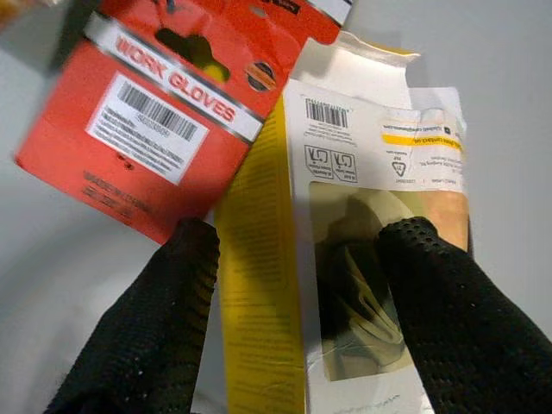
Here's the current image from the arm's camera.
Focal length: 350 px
1. How far back from the lens is the red card near (165, 129)?
The red card near (165, 129) appears at a camera distance of 9.9 centimetres.
2. How far is the yellow-and-white box near (371, 198) from where the picture was taken?
In this image, the depth of the yellow-and-white box near (371, 198) is roughly 10.9 centimetres.
3. Say the depth of the spot at (134, 15).
Looking through the camera, the spot at (134, 15) is about 9.2 centimetres away.
4. Tell me the distance between the camera and the spot at (394, 379).
The spot at (394, 379) sits 10.3 centimetres from the camera.
5. Does the gap between the lens and the spot at (19, 272) exceed 5 centimetres?
yep
